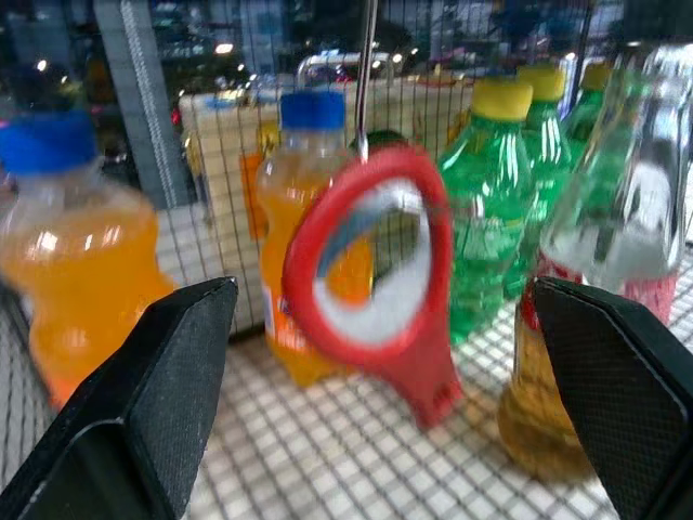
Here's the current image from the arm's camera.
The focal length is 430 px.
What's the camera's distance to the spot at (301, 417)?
23.5 cm
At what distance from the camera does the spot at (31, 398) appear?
22.5 cm
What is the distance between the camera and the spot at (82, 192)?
15.8 cm
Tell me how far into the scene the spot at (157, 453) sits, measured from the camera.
6.2 cm
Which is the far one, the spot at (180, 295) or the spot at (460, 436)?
the spot at (460, 436)
